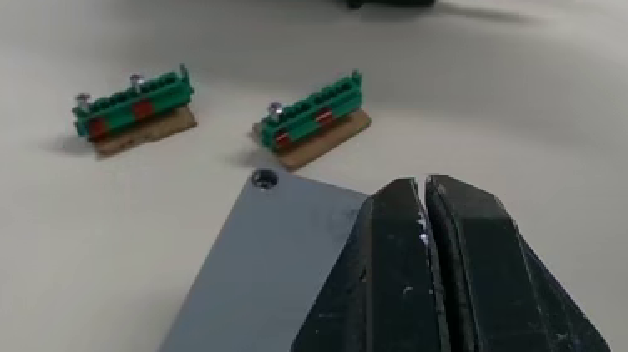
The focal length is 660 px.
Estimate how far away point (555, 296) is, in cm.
6.9
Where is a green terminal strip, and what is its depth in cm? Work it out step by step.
Location: (338, 99)
Edges: (261, 138), (361, 88)
Apparent size = sqrt((361 - 261)^2 + (138 - 88)^2) = 112 px
Physical size ≈ 4.5 cm
Depth = focal length * physical size / apparent size = 660 * 4.5 / 112 = 26.5 cm
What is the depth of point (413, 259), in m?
0.07
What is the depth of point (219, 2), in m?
0.33
